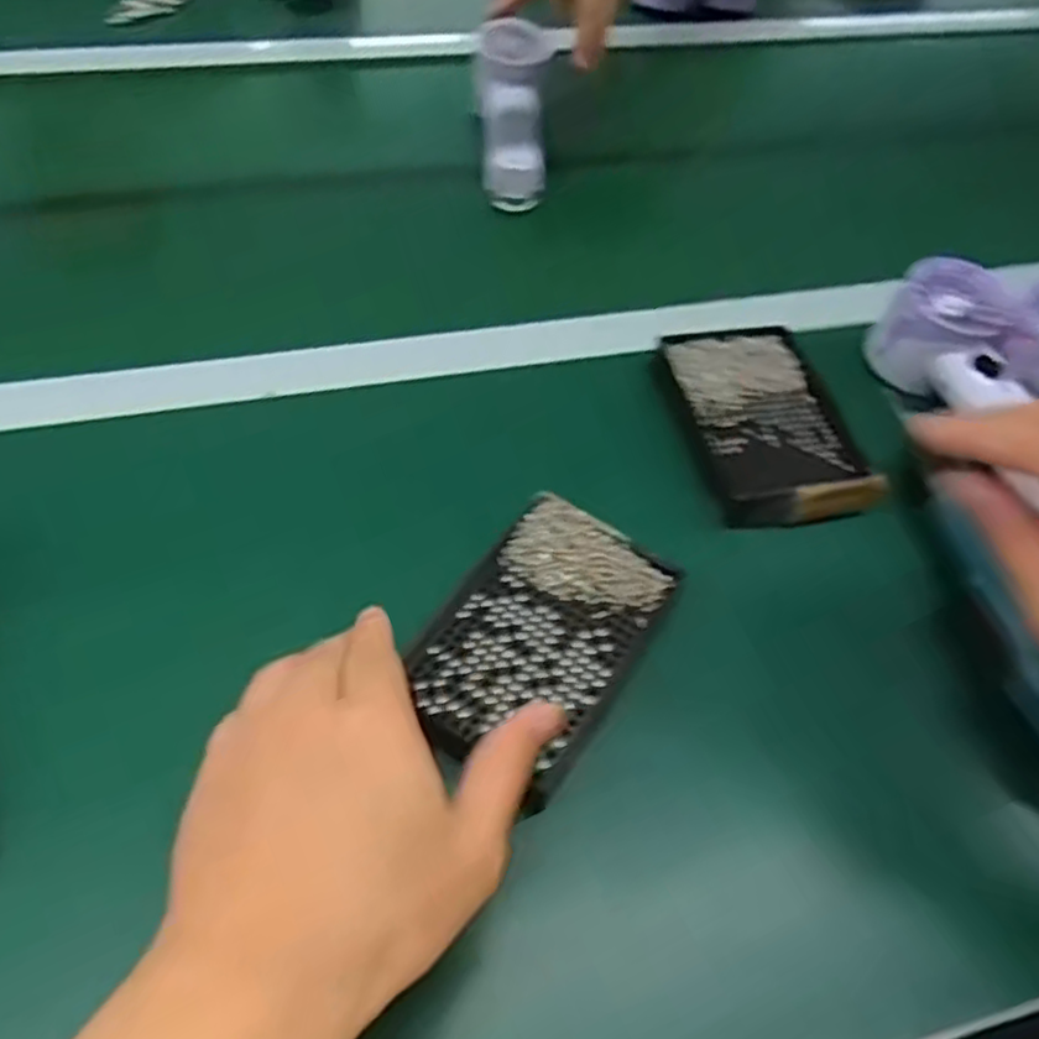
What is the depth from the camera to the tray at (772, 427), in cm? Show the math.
Edges: (724, 331), (817, 521)
Actual size parallel to the image plane ~ 12.5 cm
Size in the image = sqrt((817 - 724)**2 + (521 - 331)**2) = 212 px
Focal length ~ 850 px
Depth = focal length * actual size / size in the image = 850 * 12.5 / 212 = 50.1 cm
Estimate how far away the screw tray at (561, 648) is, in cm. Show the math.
Edges: (613, 527), (454, 761)
Actual size parallel to the image plane ~ 13.4 cm
Size in the image = sqrt((613 - 454)**2 + (761 - 527)**2) = 283 px
Depth = focal length * actual size / size in the image = 850 * 13.4 / 283 = 40.2 cm
